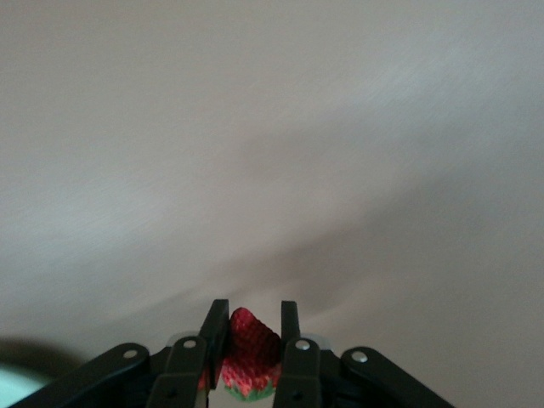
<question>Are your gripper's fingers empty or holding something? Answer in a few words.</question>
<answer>Holding something</answer>
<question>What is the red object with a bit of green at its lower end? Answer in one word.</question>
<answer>Strawberry</answer>
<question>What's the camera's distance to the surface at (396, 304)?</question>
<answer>~22.5 cm</answer>
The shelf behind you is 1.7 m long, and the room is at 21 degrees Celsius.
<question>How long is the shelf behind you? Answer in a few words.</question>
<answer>1.7 m</answer>
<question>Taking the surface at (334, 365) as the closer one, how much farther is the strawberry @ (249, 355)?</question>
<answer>~2.3 cm</answer>
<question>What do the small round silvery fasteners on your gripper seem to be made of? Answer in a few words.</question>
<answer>Shiny metal</answer>
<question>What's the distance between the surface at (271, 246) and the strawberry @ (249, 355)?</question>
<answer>~8.8 cm</answer>
